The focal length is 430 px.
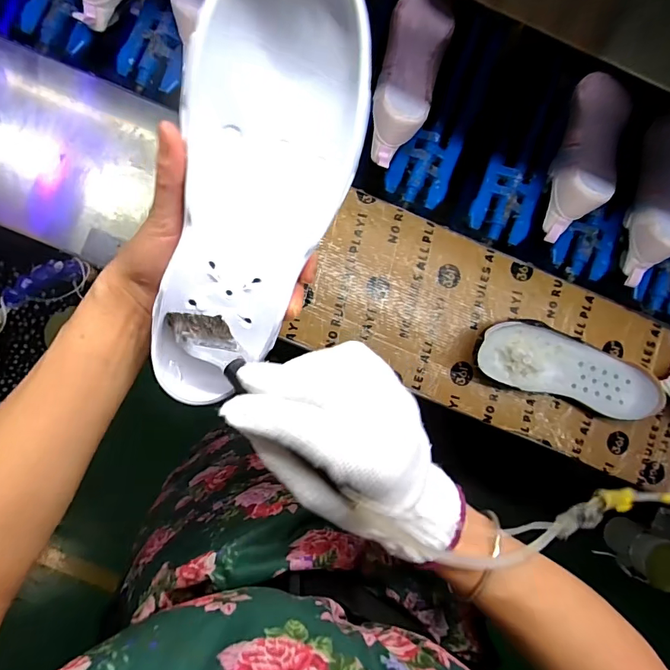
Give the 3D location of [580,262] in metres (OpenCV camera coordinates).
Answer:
(0.365, -0.107, 0.647)

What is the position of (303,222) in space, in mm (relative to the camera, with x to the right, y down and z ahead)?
(-19, -66, 256)

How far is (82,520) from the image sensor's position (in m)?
1.39

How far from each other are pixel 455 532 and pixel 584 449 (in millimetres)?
456

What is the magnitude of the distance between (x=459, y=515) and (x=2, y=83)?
74.5cm

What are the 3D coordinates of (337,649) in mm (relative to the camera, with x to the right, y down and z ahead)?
(1, 141, 194)

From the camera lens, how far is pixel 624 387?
590 mm

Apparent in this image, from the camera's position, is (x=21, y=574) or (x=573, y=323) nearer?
(x=21, y=574)

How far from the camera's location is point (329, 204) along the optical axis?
0.25 metres

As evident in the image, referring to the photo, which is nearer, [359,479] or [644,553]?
[359,479]

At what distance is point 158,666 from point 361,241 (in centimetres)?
51.5

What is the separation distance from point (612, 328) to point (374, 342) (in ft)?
1.10

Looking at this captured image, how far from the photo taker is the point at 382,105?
55.7 centimetres

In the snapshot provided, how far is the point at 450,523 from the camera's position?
0.27 meters

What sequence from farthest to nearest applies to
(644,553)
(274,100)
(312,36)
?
(644,553) → (274,100) → (312,36)

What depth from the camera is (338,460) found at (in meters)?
0.21

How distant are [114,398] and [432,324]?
0.43m

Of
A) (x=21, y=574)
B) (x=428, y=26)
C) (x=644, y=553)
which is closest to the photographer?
(x=21, y=574)

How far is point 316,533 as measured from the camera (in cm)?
31.8

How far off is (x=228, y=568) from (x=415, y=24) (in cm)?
66.4

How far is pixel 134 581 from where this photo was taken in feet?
1.17

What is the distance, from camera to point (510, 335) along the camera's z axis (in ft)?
1.94

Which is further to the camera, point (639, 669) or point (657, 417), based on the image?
point (657, 417)
